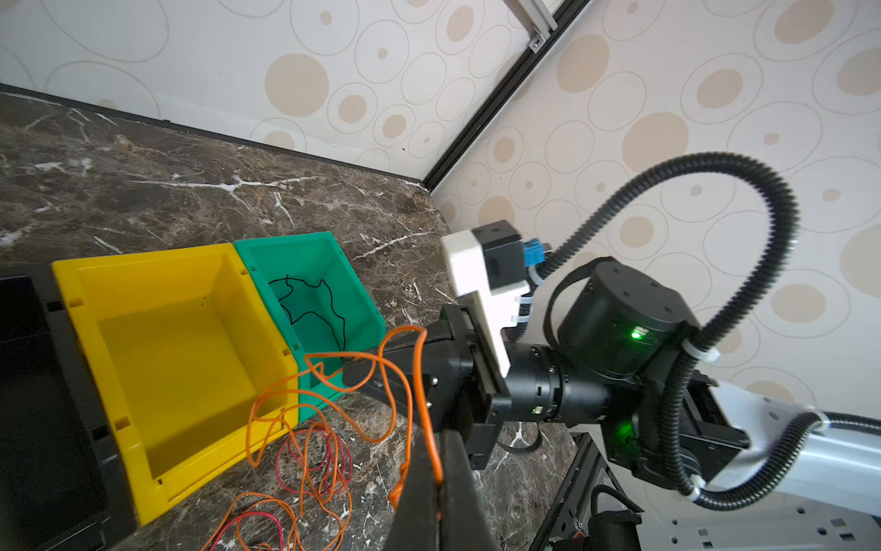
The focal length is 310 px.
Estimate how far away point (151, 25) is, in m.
0.379
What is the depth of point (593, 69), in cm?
64.2
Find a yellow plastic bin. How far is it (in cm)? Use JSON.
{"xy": [185, 347], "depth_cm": 30.5}
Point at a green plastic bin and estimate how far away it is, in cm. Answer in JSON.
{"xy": [313, 293], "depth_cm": 43.2}
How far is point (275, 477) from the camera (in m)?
0.299
